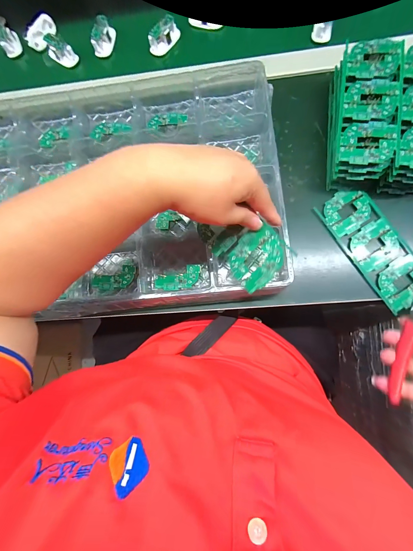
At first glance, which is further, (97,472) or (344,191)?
(344,191)

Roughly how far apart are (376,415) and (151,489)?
0.54 meters

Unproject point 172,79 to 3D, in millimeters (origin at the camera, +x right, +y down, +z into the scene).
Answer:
(-48, -272, 329)

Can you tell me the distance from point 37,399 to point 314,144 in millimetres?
437

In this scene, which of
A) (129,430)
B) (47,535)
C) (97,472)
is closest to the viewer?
(47,535)

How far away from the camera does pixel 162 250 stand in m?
0.33

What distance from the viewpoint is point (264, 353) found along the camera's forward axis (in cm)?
32.7

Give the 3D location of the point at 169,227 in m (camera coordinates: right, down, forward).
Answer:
(-0.051, -0.067, 0.330)

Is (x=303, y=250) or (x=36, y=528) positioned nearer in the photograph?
(x=36, y=528)

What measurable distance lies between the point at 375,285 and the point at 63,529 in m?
0.37

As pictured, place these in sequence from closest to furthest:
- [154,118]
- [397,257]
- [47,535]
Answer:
[47,535]
[397,257]
[154,118]

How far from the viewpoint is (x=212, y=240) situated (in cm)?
27.8

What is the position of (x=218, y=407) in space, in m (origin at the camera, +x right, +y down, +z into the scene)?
(0.010, 0.107, 0.192)

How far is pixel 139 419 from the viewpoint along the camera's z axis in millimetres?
172

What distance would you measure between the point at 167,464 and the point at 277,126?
420 millimetres

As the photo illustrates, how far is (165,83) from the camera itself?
331mm

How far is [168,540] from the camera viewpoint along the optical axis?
13.1 centimetres

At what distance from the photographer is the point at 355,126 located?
0.28m

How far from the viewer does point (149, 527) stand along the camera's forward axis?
0.13 meters

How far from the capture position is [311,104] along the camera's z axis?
1.163 ft

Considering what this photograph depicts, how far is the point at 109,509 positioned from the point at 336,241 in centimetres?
34.5

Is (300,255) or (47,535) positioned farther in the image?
(300,255)

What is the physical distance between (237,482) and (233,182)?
219mm
